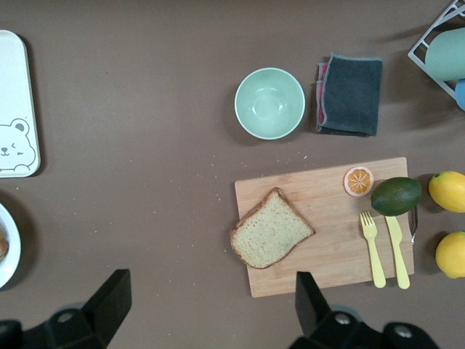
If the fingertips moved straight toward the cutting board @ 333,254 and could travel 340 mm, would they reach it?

No.

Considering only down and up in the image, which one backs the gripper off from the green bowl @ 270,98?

Down.

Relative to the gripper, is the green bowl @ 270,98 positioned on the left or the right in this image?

Right.

